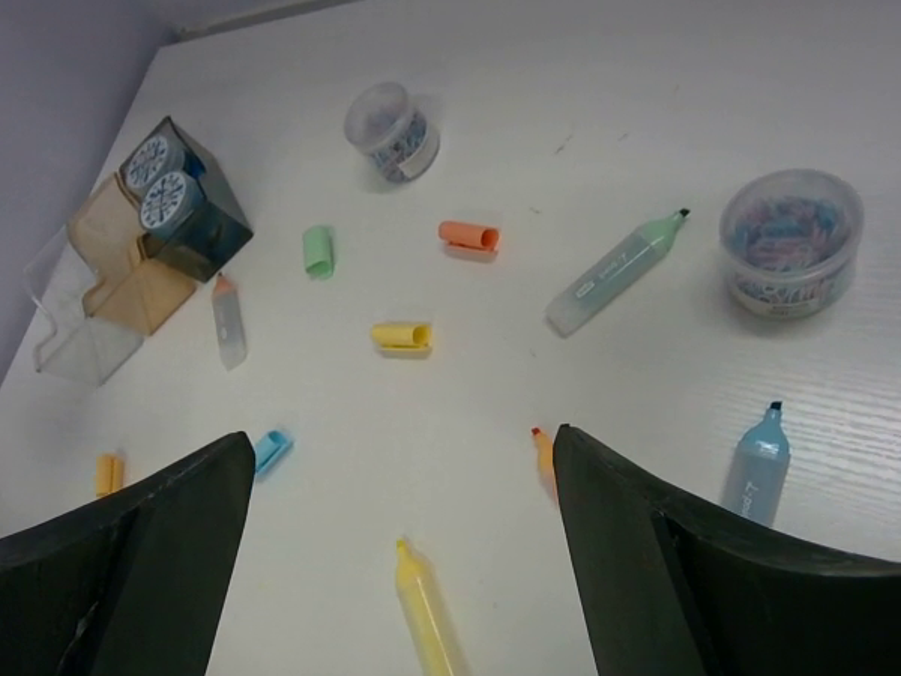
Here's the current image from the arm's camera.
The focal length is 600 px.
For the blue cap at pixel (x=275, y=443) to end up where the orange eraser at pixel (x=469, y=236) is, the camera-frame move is 14.3cm right, 14.9cm up and 3.3cm back.
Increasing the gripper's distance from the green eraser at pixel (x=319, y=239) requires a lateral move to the right.
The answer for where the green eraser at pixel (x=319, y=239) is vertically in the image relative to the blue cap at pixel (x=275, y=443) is up.
